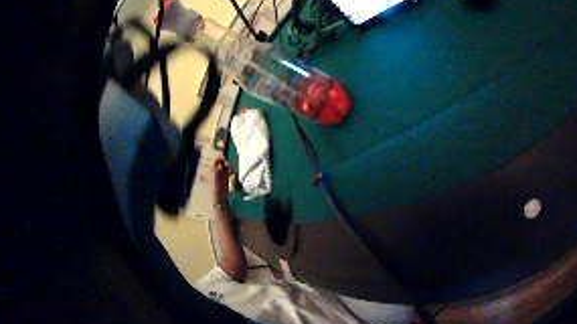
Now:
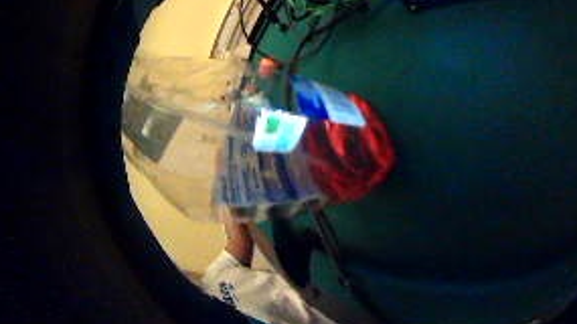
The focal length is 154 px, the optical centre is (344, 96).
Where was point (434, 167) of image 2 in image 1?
[373, 100]
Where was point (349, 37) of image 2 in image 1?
[326, 54]
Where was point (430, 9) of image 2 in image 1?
[368, 29]
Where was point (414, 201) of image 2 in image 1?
[367, 123]
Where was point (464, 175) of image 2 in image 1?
[389, 97]
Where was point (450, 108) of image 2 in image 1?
[377, 71]
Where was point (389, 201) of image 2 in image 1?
[354, 131]
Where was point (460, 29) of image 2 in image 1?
[382, 35]
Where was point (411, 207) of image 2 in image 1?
[366, 128]
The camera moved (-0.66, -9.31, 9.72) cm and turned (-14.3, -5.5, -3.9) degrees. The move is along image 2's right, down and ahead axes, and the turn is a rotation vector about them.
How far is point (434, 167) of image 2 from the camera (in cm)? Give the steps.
Same point in image 1: (373, 100)
Lens distortion: too large to triangulate
Depth by eye ≈ 9.6 cm
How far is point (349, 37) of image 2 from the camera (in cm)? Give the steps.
Same point in image 1: (326, 54)
Lens distortion: small
Without the rotation = (326, 54) rotated by (14.3, 5.5, 3.9) degrees = (344, 8)
Disparity in y = 8 − 37 = -29 px
Pixels from centre = 8 − 96 = -88 px
Depth = (focal length × move down − pixels from centre × move ahead) ÷ disparity = (154 × (-9.31) − (-88) × 9.72) ÷ (-29) = (-1433.74 − (-855.36)) ÷ (-29) = -578.38 ÷ (-29) = 19.9 cm
